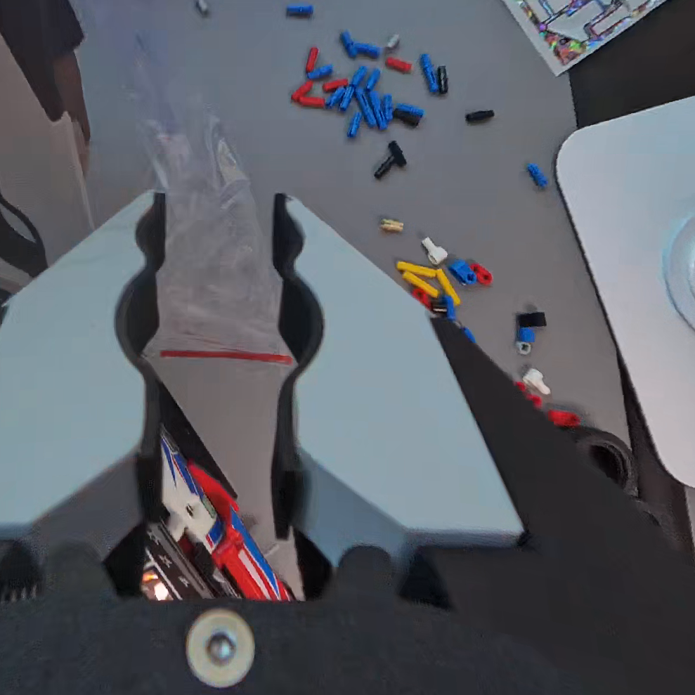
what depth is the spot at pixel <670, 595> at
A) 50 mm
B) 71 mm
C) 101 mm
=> B)
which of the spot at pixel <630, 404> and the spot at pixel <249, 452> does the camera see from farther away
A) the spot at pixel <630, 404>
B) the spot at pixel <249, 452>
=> A)
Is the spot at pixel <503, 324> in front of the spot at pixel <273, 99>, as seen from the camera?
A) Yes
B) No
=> B)
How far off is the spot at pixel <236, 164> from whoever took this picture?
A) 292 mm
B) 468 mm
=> A)
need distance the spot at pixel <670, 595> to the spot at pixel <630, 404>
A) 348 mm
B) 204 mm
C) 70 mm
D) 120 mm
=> A)
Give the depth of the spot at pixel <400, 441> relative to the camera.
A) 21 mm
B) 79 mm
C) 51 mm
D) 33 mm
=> B)
